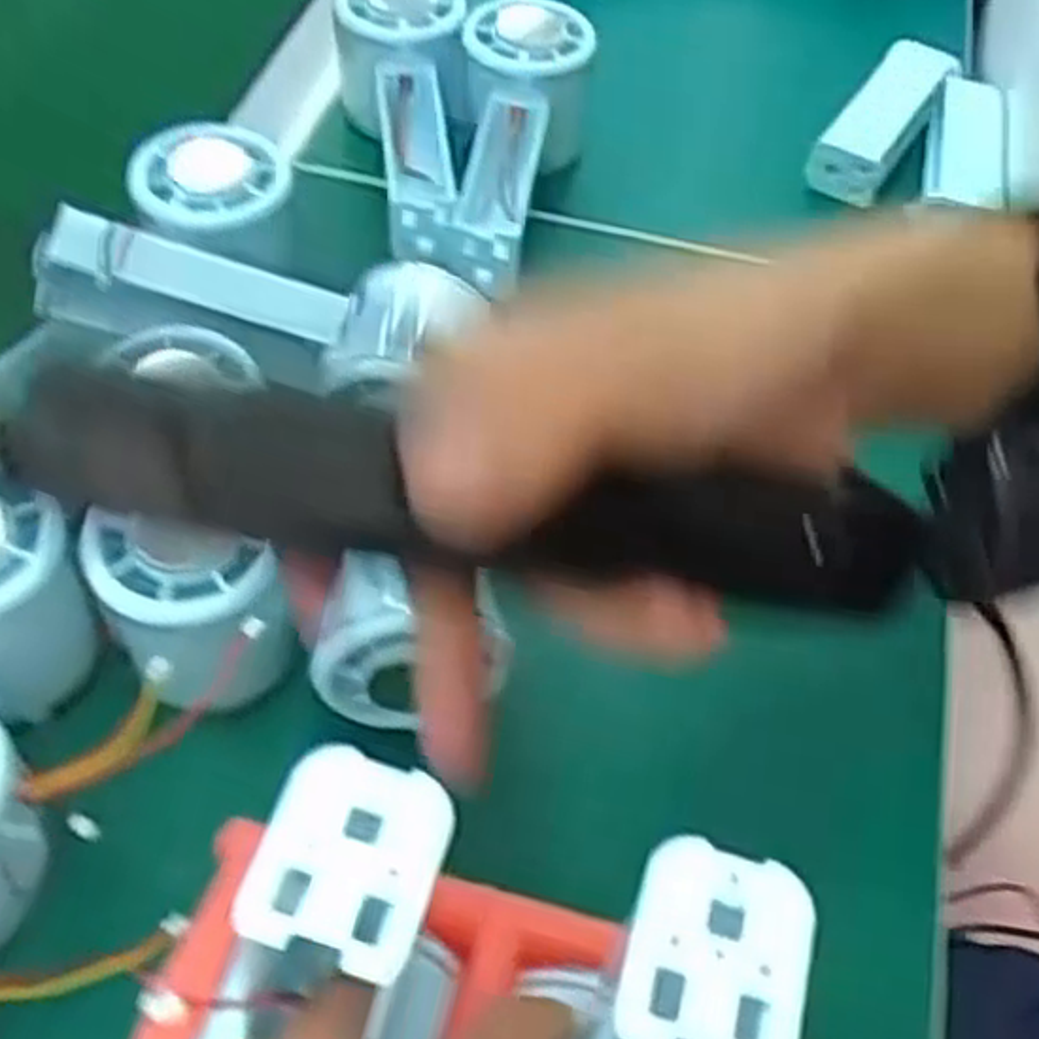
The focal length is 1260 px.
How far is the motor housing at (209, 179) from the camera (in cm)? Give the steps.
Edge pixels: (125, 179), (292, 179)
Real size ≈ 6.2 cm
Size in the image = 292 − 125 = 167 px
Depth = focal length × real size ÷ size in the image = 1260 × 6.2 ÷ 167 = 46.8 cm
